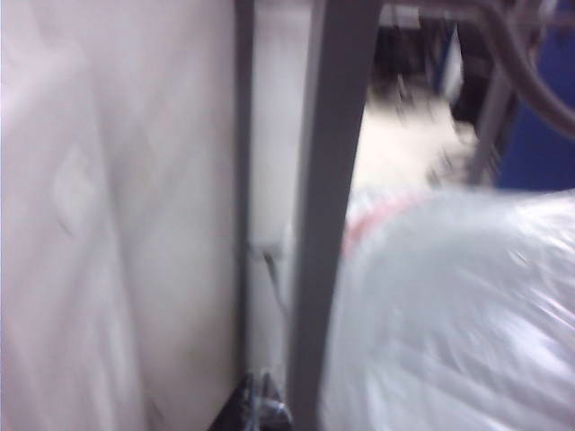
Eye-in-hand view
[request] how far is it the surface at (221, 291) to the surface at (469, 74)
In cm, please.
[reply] Just about 258.6 cm.
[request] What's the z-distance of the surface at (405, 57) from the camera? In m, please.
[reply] About 3.072 m from the camera.
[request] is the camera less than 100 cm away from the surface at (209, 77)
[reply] yes
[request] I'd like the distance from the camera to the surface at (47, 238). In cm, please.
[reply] About 26.1 cm from the camera.
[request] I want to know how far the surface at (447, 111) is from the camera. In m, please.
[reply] 2.876 m or so.
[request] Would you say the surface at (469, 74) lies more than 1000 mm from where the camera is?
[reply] yes
